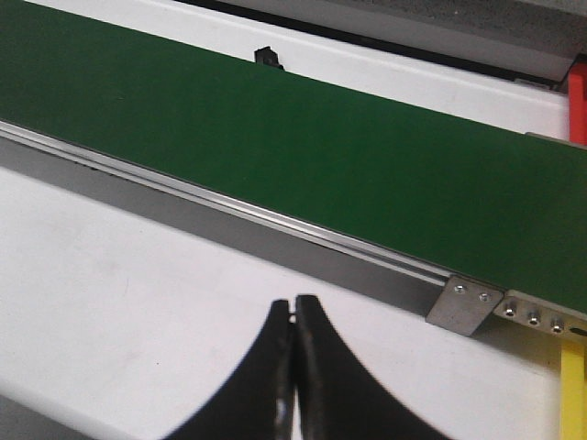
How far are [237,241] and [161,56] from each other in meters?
0.186

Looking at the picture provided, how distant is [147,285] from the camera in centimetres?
35.2

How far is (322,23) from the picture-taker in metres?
0.553

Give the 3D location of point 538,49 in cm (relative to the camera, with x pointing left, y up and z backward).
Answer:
(-26.2, 16.9, -48.0)

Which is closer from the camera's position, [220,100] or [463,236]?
[463,236]

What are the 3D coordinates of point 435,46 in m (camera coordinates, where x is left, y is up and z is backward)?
(-0.167, 0.188, -0.526)

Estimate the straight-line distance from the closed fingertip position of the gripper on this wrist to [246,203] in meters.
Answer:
0.206

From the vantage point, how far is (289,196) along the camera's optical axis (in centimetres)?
31.9

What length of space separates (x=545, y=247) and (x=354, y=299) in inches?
5.34

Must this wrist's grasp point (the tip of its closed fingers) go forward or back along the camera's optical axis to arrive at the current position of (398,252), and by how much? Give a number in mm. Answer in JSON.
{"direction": "forward", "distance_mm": 179}

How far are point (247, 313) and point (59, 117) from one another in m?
0.215

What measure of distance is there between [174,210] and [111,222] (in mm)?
53

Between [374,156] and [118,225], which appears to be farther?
[118,225]

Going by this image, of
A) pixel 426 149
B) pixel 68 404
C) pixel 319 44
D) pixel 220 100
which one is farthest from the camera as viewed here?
pixel 319 44

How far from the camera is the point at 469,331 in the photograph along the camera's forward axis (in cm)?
32.5

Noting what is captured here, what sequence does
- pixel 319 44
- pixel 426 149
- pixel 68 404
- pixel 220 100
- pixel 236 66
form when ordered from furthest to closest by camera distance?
pixel 319 44
pixel 236 66
pixel 220 100
pixel 426 149
pixel 68 404

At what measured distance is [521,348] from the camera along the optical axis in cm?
33.0

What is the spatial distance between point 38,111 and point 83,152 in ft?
0.202

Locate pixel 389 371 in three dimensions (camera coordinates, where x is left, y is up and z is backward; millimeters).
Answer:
(-69, -113, -317)

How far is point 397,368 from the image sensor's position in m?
0.319

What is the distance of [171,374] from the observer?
1.028 ft

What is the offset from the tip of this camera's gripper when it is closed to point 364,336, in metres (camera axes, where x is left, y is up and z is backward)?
(-0.051, -0.061, -0.215)

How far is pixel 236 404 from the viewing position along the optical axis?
0.227 ft

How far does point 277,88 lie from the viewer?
1.280 ft

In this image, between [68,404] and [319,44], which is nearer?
[68,404]

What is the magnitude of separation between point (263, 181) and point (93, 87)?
17.9cm

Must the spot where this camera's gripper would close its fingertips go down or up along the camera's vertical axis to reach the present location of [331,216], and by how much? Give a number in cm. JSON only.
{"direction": "up", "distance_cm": 2.7}
